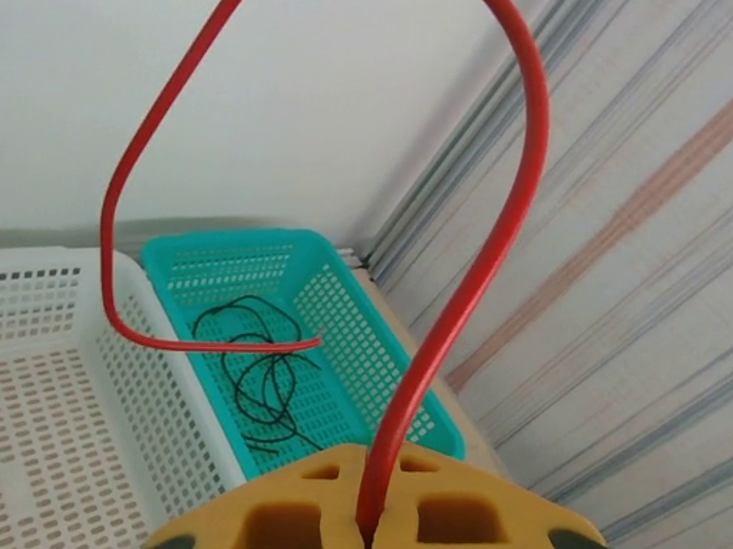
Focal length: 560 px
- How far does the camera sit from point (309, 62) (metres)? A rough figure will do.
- About 0.64 metres
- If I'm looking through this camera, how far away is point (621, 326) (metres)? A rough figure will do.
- About 0.73 metres
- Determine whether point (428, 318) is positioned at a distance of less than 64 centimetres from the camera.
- No
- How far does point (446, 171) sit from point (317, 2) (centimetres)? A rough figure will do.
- About 36 centimetres
